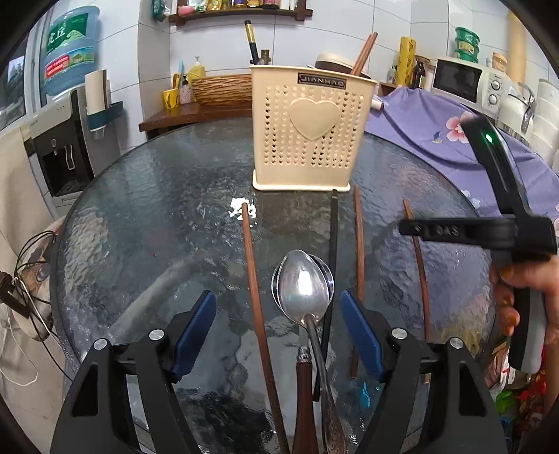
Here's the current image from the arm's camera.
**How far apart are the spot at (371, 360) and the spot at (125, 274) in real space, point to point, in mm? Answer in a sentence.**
Between the spot at (371, 360) and the spot at (125, 274), the distance is 208 mm.

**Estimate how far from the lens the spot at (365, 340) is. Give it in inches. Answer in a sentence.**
In this image, the depth of the spot at (365, 340) is roughly 3.1 in.

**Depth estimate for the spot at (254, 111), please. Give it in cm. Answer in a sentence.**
Relative to the camera, the spot at (254, 111) sits at a depth of 20.3 cm.

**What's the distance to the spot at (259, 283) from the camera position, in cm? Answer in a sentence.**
In this image, the depth of the spot at (259, 283) is roughly 17.4 cm.

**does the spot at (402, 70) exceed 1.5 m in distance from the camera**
No.

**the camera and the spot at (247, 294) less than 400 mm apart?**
Yes.

